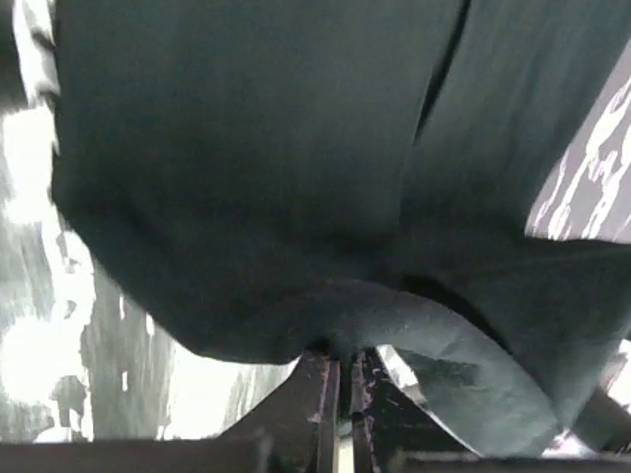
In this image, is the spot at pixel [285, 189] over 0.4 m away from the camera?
No.

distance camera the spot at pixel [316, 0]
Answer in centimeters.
19.1

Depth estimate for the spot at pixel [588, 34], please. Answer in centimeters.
27.8

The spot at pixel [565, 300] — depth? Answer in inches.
8.6

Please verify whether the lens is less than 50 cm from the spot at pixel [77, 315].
Yes.

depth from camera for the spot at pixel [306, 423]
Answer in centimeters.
8.3

